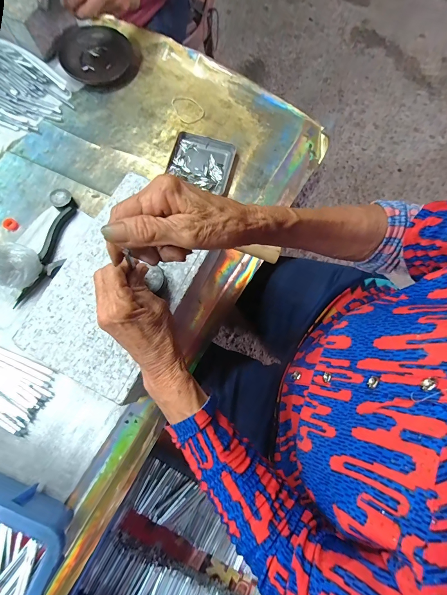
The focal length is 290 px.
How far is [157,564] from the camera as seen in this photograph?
526mm

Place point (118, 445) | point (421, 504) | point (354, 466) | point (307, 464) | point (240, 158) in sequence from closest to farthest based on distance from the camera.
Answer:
point (421, 504) < point (354, 466) < point (307, 464) < point (118, 445) < point (240, 158)

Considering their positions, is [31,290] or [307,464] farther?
[31,290]

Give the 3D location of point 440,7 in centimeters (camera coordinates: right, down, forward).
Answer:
(99.4, -133.3, 132.1)

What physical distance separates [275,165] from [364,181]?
2.599 ft

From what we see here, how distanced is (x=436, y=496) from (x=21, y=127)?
0.670m

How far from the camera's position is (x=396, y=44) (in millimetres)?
1282

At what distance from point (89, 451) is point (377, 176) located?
1227 mm

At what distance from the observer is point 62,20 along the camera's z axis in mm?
501

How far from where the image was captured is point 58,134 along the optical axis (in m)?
0.472

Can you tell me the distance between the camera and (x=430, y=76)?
48.66 inches

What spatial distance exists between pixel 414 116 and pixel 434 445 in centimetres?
143.6

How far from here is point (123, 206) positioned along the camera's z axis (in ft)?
0.679

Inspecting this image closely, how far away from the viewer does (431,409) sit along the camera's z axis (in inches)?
7.29

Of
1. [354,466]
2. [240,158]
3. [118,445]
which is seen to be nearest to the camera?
[354,466]

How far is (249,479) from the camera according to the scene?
0.251 meters

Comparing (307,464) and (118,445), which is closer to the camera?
(307,464)

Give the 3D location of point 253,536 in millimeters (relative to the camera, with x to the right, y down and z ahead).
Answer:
(25, 197, 236)

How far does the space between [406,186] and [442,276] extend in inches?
40.52

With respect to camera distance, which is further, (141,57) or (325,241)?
(141,57)

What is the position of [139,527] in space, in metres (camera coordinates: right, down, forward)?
(-0.173, 0.471, 0.591)

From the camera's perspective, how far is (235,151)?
46.7 cm

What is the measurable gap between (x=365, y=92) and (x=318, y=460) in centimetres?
145.8
